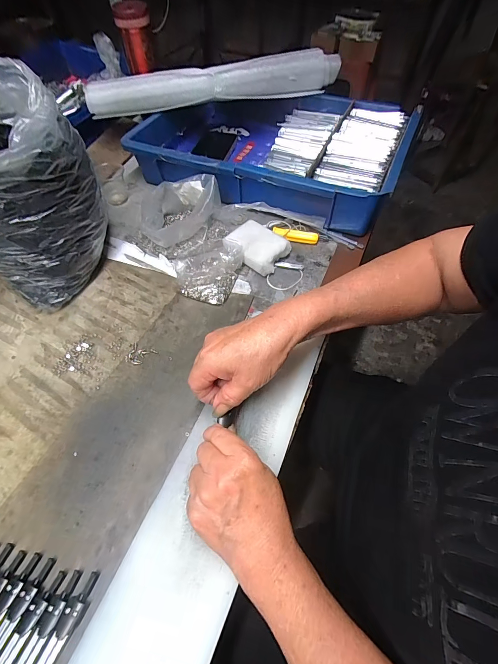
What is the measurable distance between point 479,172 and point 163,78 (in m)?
1.628

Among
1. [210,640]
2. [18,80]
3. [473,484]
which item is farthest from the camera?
[18,80]

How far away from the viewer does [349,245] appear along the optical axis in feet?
1.535

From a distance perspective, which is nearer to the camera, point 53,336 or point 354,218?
point 53,336

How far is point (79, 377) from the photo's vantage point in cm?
36.4

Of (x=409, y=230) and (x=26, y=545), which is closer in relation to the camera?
(x=26, y=545)

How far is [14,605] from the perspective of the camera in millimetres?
247

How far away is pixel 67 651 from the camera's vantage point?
233 mm

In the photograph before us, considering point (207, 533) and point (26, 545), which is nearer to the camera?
point (207, 533)

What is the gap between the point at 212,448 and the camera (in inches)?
10.56

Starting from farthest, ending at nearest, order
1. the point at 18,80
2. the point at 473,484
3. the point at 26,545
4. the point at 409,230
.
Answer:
the point at 409,230 > the point at 18,80 > the point at 26,545 > the point at 473,484

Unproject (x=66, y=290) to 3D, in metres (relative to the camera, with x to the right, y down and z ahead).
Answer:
(-0.235, -0.053, 0.410)

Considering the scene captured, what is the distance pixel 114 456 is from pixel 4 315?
0.824ft

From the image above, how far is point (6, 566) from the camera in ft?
0.865

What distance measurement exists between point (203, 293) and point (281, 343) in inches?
7.29

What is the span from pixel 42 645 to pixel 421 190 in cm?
192.1

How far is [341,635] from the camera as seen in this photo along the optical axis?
0.681ft

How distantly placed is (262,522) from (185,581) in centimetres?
8.4

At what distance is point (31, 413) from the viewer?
34.2cm

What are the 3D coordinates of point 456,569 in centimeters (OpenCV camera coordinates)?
(11.5, 13.1, 17.6)

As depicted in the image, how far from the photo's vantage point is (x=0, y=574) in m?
0.260

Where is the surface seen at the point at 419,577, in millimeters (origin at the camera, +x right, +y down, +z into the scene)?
(105, 152, 197)

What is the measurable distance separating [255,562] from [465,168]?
1.916 meters
